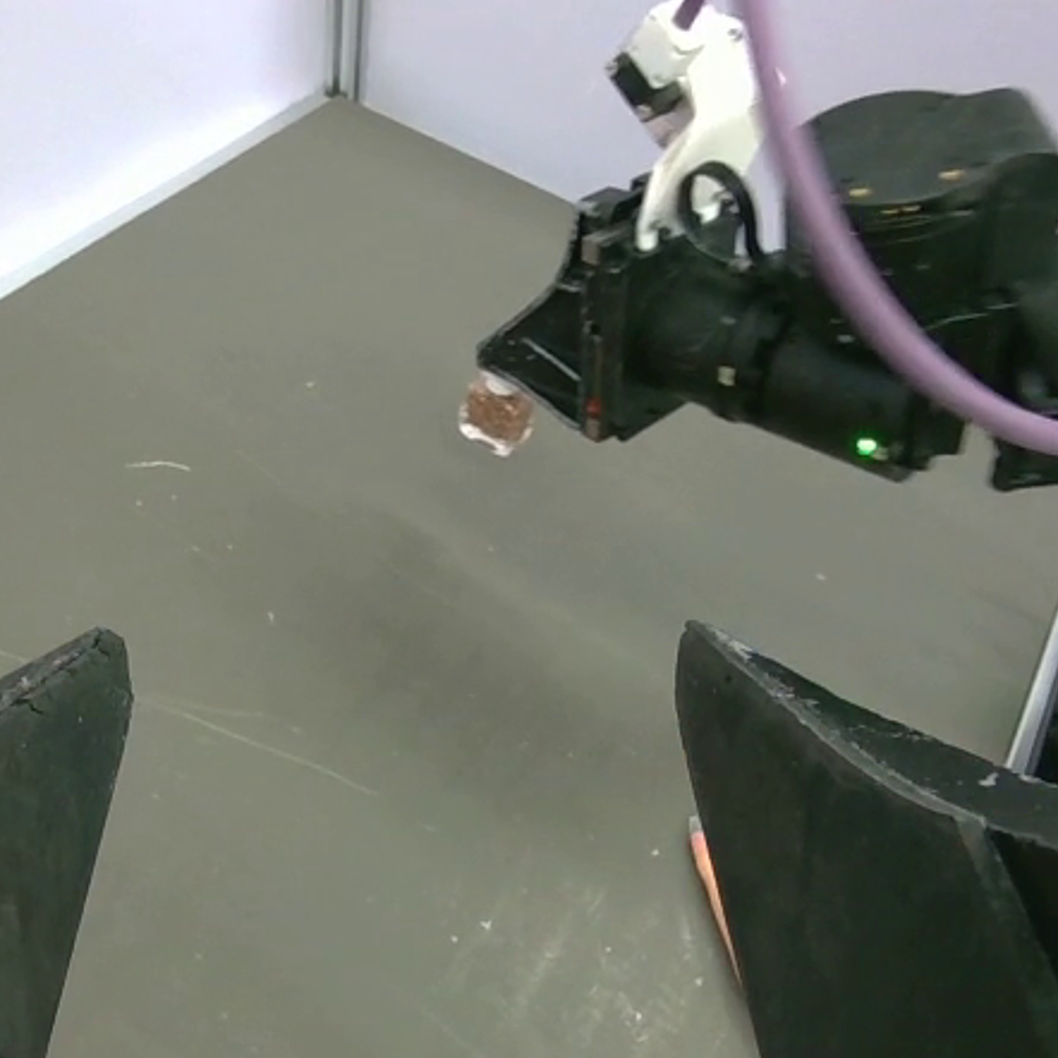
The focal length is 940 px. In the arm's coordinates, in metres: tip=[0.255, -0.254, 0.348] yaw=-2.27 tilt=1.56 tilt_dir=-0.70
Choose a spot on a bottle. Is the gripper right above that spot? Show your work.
Bottle: pixel (494, 412)
Spot straight below the gripper: (360, 1055)
Gap right in the image ≈ 0.058 m
Gap up in the image ≈ 0.271 m
Image right, in the arm's axes = (cos(yaw), sin(yaw)) = (cos(-2.27), sin(-2.27)) = (-0.644, -0.765)
Image up, in the arm's axes = (-sin(yaw), cos(yaw)) = (0.765, -0.644)
Move = gap right × image right + gap up × image up = 0.058 × (-0.644, -0.765) + 0.271 × (0.765, -0.644) = (0.170, -0.219) m
New position = tip + move = (0.255, -0.254) + (0.170, -0.219) = (0.425, -0.473) m
Length of the move = √(0.170² + (-0.219)²) = 0.277 m
Lined up (within 0.02 m)? 0.277 ≥ 0.02, so no
